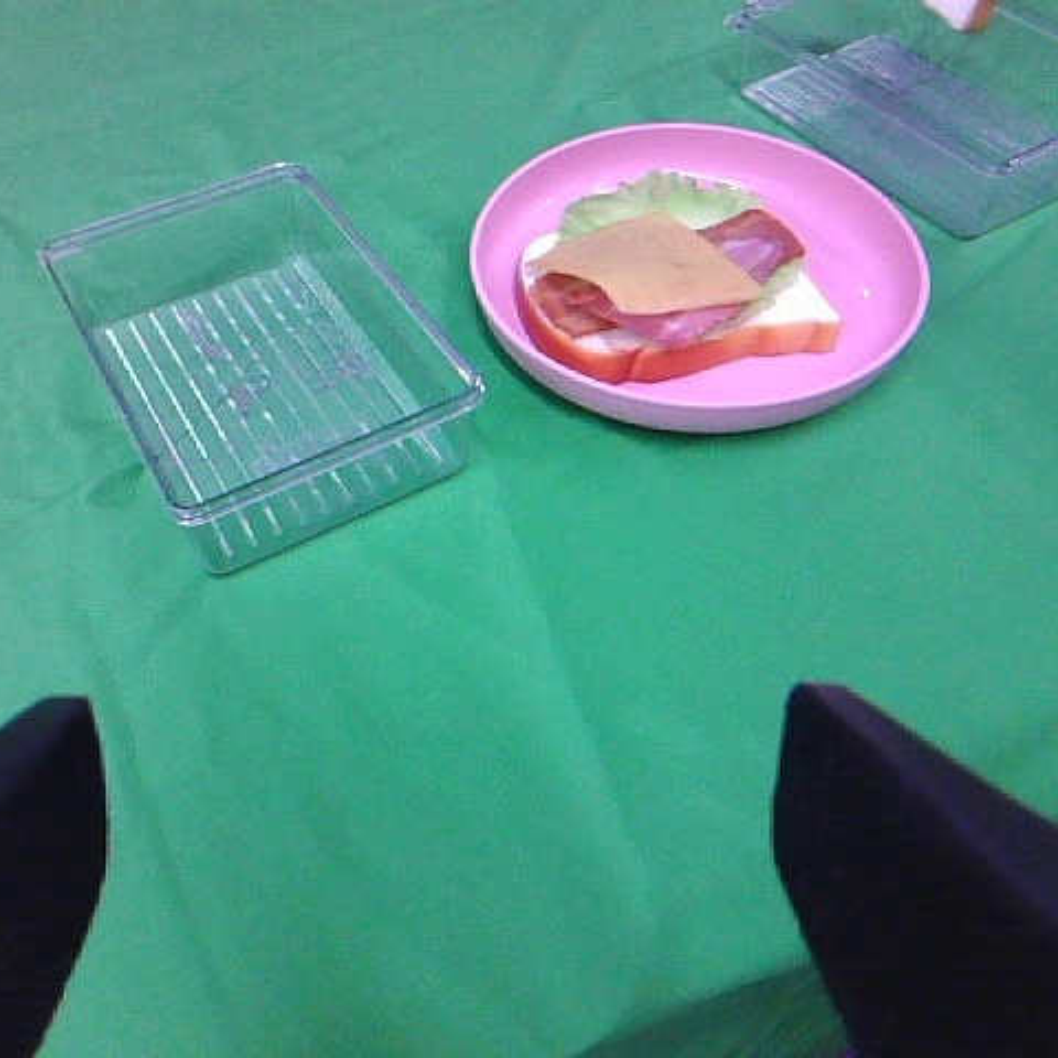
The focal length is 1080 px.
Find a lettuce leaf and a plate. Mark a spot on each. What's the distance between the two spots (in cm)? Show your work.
Lettuce leaf: at (697, 203), depth ≈ 54.3 cm
Plate: at (869, 270), depth ≈ 52.8 cm
Difference across the image ≈ 8.7 cm
Depth difference = 54.3 - 52.8 = 1.5 cm
Total distance = √(difference across the image² + depth difference²) = √(8.7² + 1.5²) = 8.8 cm
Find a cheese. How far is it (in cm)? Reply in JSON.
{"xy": [649, 263], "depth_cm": 50.7}
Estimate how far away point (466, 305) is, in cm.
54.2
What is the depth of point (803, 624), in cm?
41.5
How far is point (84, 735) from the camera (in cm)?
11.4
